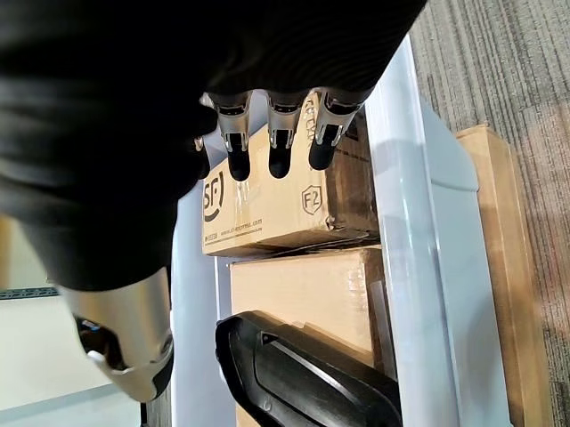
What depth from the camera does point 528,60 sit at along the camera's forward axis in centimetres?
44.9

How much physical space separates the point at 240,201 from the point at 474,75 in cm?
49.6

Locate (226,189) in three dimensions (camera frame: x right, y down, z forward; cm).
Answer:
(-6.1, -5.1, 38.2)

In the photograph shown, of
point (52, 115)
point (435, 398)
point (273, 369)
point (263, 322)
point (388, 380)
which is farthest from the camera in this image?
point (263, 322)

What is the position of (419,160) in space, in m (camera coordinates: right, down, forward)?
(0.079, -0.036, 0.150)

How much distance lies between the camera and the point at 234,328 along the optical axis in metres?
0.38

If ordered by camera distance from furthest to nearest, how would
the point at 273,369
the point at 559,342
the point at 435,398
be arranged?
the point at 559,342 > the point at 273,369 > the point at 435,398

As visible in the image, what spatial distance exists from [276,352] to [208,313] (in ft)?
0.56

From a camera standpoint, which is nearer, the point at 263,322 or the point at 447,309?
the point at 447,309

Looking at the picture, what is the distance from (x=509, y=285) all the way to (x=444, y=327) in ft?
0.90

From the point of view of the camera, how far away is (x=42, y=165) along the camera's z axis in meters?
0.05

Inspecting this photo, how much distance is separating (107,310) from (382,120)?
0.502 ft

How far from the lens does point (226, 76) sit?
6.8 centimetres

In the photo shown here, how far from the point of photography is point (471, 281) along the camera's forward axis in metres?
0.29

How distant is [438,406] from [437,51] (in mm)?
651

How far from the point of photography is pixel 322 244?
0.30 metres

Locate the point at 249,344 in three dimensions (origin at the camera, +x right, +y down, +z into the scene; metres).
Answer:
(-0.026, 0.144, 0.344)

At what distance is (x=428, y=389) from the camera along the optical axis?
134mm

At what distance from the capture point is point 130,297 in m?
0.06

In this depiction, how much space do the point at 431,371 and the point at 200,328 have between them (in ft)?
1.17

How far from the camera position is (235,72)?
2.55 inches

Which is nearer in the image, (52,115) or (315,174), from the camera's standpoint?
(52,115)

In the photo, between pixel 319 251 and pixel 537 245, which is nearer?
pixel 319 251
